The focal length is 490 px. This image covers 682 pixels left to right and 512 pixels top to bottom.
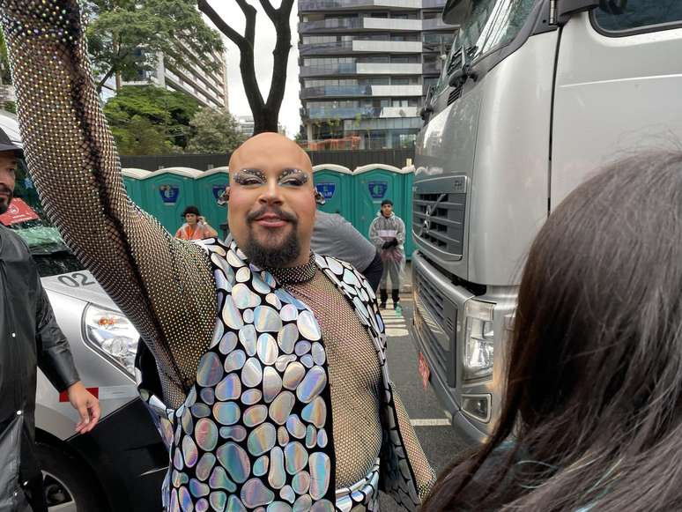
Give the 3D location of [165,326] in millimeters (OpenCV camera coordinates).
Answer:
(-377, 151, 1061)

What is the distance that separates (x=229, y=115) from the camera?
141 feet

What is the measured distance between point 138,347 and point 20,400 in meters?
0.67

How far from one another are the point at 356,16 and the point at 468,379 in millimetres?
66727

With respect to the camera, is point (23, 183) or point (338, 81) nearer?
point (23, 183)

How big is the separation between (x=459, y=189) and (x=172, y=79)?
259ft

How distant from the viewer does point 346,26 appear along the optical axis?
6138cm

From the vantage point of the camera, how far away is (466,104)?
7.73 feet

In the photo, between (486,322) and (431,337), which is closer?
(486,322)

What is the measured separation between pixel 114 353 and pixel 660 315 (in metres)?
2.11

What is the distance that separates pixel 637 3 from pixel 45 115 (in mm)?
2116

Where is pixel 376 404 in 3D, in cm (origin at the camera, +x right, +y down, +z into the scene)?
(11, 45, 148)

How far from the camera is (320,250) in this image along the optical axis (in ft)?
11.1

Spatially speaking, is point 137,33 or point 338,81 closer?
point 137,33

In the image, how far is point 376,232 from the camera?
7.40 metres

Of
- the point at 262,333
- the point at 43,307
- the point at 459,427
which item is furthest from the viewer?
the point at 459,427

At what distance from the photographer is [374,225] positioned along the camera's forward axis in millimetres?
7461

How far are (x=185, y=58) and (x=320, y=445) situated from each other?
23.4 meters

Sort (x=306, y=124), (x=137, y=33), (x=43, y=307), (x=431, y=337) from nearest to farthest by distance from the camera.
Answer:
(x=43, y=307) < (x=431, y=337) < (x=137, y=33) < (x=306, y=124)

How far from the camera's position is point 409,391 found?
4566mm

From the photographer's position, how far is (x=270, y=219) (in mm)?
1299

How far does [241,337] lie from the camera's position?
1107 millimetres

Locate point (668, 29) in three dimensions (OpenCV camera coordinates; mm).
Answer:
(1231, -852, 1861)
